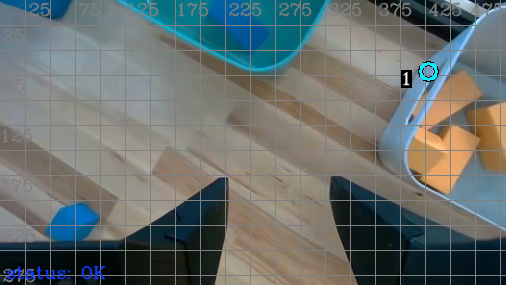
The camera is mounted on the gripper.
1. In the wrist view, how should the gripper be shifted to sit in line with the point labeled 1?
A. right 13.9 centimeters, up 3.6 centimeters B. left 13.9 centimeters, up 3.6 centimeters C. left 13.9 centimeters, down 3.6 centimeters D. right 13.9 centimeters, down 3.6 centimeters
A. right 13.9 centimeters, up 3.6 centimeters
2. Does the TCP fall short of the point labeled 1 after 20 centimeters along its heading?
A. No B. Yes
A. No
